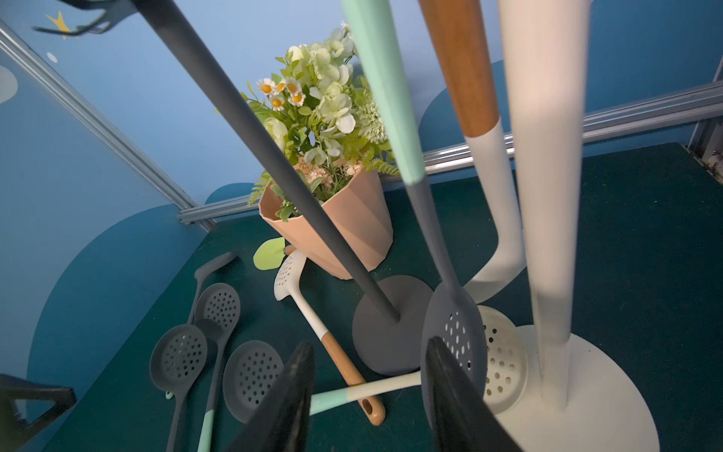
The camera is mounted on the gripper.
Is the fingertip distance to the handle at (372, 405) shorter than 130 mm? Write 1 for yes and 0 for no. 0
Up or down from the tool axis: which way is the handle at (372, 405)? down
